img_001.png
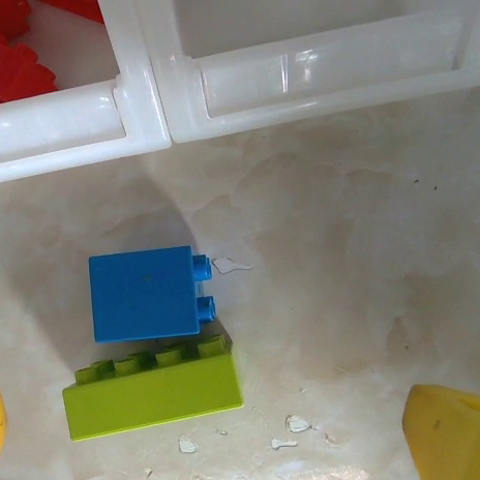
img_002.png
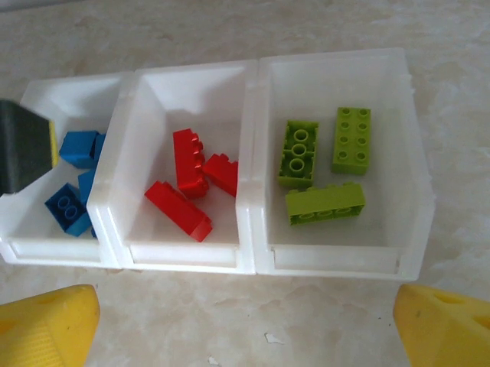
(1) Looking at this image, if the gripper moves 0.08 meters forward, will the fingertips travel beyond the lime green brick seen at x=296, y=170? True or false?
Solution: False
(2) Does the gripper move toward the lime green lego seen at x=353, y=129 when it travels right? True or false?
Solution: True
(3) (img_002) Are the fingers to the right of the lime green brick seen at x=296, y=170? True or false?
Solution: False
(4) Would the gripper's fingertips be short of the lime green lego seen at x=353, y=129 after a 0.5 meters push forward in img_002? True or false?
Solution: False
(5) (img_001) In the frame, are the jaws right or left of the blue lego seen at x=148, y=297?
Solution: Right
